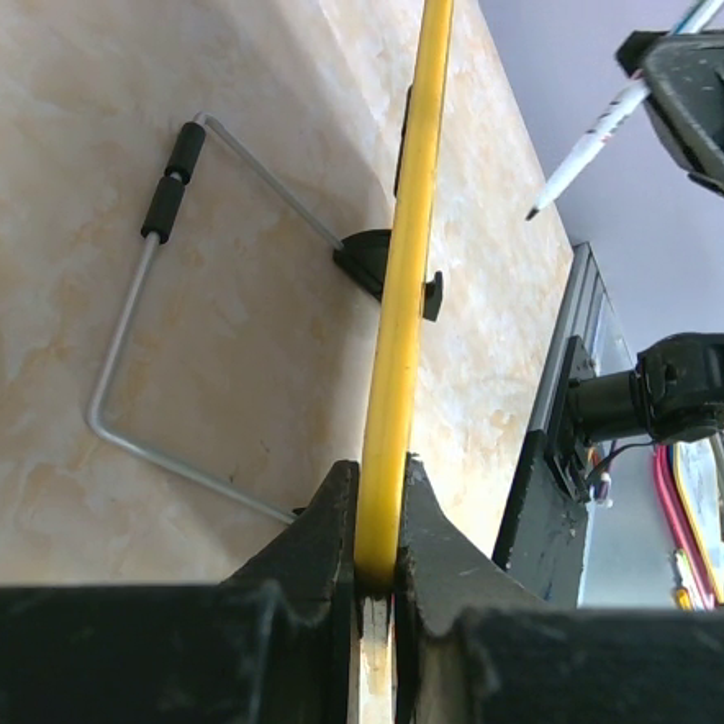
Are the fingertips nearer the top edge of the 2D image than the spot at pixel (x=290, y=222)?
No.
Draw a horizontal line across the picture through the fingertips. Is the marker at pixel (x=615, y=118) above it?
Yes.
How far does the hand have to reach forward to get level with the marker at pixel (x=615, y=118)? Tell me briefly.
Close to 19.0 cm.
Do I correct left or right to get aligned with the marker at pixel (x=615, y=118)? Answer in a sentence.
It's right for the marker at pixel (x=615, y=118).
